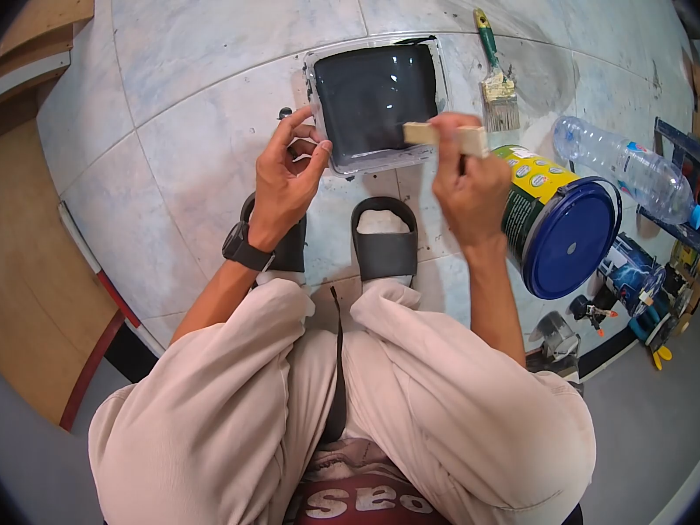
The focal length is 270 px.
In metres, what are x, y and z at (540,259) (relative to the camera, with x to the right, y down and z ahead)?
(0.233, -0.003, 0.273)

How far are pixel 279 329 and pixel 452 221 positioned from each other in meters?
0.208

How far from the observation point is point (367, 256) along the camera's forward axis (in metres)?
0.434

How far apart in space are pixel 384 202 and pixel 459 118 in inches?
9.13

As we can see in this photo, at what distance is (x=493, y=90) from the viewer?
0.304 meters

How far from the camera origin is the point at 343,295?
0.534 m

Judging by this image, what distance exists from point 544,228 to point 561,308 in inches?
24.41

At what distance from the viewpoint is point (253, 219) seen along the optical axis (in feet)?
0.975

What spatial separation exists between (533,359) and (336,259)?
0.792 metres

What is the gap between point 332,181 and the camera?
400 millimetres

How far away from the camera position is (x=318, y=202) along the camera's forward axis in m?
0.415

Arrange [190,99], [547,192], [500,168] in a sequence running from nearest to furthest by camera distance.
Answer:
[500,168] < [547,192] < [190,99]

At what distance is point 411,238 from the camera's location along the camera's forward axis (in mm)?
423

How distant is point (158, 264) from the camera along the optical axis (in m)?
0.457

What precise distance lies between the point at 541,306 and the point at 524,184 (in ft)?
1.675

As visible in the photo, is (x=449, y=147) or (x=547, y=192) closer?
(x=449, y=147)

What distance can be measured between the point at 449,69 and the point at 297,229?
0.334 meters

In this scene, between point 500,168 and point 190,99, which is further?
point 190,99

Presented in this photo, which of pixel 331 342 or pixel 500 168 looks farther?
pixel 331 342

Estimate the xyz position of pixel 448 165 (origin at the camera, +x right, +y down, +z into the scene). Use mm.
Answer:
(84, -84, 212)

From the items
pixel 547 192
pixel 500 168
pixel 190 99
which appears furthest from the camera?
pixel 190 99

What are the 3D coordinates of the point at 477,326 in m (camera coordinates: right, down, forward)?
(0.162, 0.081, 0.310)

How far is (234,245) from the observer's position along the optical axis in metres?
0.284
